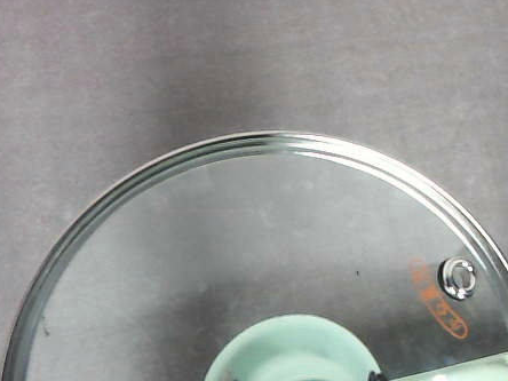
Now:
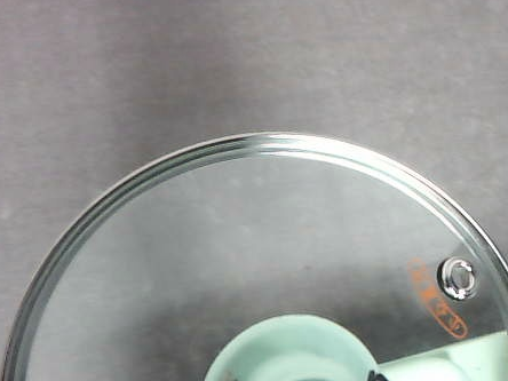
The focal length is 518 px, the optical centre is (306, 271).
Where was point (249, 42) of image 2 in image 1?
[301, 49]
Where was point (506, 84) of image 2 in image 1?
out of view
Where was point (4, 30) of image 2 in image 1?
[64, 36]
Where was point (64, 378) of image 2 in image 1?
[121, 376]
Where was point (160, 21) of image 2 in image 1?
[215, 28]
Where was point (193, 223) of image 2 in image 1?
[246, 227]
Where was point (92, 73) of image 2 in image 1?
[149, 79]
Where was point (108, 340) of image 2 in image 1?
[163, 340]
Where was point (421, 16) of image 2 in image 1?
[472, 21]
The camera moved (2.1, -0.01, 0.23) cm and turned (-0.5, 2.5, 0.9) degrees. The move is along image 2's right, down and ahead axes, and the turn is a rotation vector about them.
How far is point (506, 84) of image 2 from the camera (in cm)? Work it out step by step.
Same point in image 1: out of view, so can't triangulate
Depth: about 47.8 cm
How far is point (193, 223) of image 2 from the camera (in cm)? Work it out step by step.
Same point in image 1: (246, 227)
Lens distortion: small
With the camera's turn undone = (246, 227) rotated by (0.5, -2.5, -0.9) degrees = (222, 223)
Disparity in x = 222 - 193 = 29 px
Pixels from centre = 222 - 306 = -84 px
Depth = (focal length * move right - pixels from centre * move ahead) / disparity = (518 * 2.1 - (-84) * 0.23) / 29 = (1087.8 - (-19.32)) / 29 = 1107.12 / 29 = 38.2 cm
